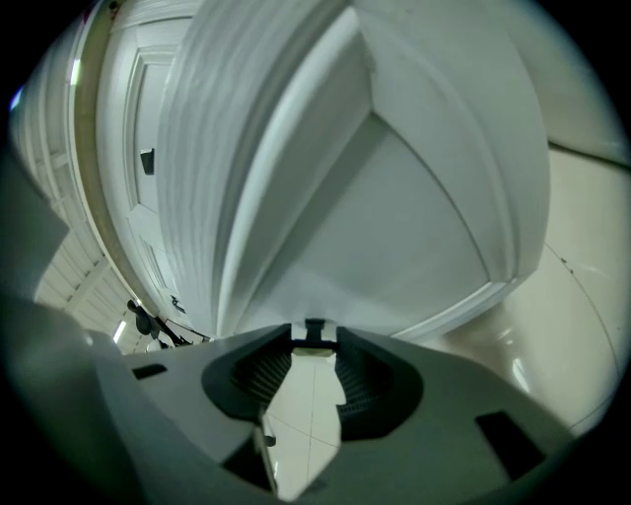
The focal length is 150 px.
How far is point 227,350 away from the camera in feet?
0.17

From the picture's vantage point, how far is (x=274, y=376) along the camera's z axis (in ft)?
0.24

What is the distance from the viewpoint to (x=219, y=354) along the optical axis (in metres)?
0.05

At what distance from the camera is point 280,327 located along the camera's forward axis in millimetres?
92

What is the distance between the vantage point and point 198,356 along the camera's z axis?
0.146 feet

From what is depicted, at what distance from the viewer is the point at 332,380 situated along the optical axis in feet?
1.45
